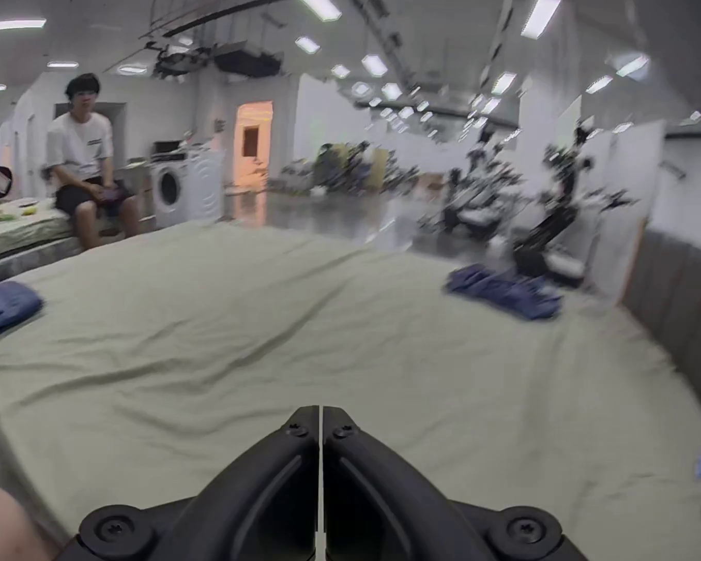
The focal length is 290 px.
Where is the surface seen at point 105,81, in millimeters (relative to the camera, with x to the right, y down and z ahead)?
(-5458, -4699, 4075)

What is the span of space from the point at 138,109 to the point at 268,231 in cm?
737.6

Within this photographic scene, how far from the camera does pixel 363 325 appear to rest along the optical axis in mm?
573

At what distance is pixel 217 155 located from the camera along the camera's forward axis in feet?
9.19

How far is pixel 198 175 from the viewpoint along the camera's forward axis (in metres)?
2.60

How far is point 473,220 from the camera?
388.0 cm

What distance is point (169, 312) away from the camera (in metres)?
0.51

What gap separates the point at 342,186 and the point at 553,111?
5297mm

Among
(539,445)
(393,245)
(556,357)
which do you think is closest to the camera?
(539,445)

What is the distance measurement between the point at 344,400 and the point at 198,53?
8.56 metres

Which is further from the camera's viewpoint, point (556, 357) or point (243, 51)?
point (243, 51)

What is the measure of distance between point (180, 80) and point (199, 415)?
9138 millimetres

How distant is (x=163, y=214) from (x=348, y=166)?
17.591ft

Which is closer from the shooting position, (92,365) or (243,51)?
(92,365)

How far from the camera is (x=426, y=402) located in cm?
39.1

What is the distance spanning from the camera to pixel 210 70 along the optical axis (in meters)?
6.09

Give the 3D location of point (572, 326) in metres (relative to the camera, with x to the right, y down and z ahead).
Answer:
(0.631, 0.121, 0.680)

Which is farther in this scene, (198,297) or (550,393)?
(198,297)

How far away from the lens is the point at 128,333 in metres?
0.42

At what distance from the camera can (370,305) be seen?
2.163ft

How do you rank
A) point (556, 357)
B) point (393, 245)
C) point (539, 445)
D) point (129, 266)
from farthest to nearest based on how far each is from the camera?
point (393, 245)
point (129, 266)
point (556, 357)
point (539, 445)

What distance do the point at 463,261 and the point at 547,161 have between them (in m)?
4.00

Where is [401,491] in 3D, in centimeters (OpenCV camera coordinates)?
(1.5, 5.5, 6.4)
